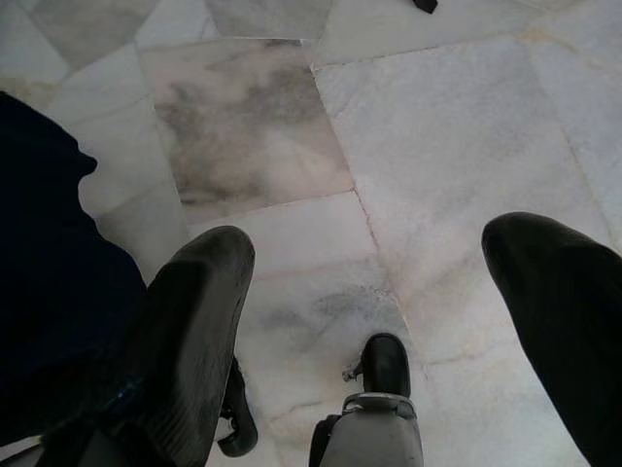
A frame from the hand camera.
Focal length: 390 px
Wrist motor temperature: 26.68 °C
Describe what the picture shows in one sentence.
The camera looks down past two dark gripper fingers at a floor of pale, grey-veined stone slabs, with a dark blue shape at the left and a grey and black object at the bottom.

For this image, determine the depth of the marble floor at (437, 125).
approx. 62.4 cm

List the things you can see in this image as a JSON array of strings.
["marble floor", "two black gripper fingers", "dark blue shape at the left edge", "grey and black object at the bottom", "small dark object at the top edge"]

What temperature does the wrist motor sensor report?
26.68 °C

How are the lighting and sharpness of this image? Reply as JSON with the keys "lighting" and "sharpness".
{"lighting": "dim, with the dark objects nearly black", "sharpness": "somewhat soft"}

